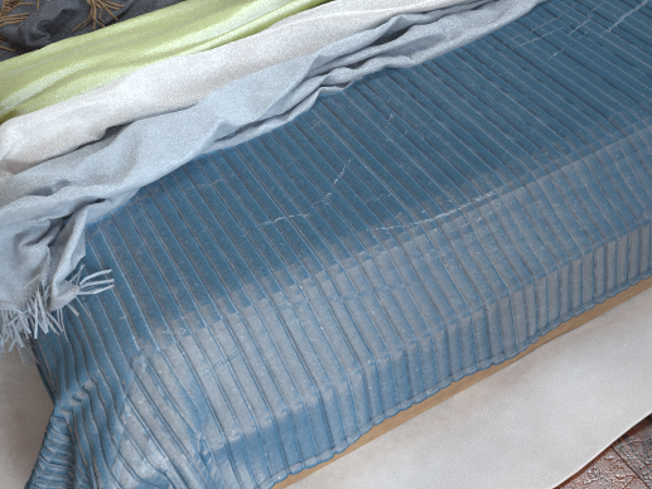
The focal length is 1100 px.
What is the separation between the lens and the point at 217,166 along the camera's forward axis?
2169 millimetres

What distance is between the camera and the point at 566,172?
2.04 meters

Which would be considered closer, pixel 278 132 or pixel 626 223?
pixel 626 223

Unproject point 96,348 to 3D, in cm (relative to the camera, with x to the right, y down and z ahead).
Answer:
(-37, 16, 189)

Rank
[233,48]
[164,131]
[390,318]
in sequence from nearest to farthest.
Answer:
1. [390,318]
2. [164,131]
3. [233,48]

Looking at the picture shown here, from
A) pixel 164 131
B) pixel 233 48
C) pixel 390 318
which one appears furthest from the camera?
pixel 233 48

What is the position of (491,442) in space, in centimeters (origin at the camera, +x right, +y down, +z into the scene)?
(28, 33, 198)

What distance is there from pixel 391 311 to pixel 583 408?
1.25 feet

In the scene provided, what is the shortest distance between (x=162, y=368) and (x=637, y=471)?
0.79 m

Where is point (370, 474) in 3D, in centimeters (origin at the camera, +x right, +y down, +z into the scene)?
(8, 37, 196)

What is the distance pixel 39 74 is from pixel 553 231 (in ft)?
3.63

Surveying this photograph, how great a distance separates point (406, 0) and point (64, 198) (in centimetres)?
93

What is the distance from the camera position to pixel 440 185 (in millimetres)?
2036

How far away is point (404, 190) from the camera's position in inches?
80.2

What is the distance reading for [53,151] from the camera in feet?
7.10

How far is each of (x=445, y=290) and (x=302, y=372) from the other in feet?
0.92

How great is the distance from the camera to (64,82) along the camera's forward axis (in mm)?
2289

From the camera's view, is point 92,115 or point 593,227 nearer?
point 593,227

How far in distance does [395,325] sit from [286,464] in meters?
0.27

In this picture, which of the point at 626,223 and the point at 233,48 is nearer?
the point at 626,223

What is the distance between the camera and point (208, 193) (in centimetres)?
211

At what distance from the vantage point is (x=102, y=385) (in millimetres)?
1849

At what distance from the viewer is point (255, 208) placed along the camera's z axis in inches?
80.9
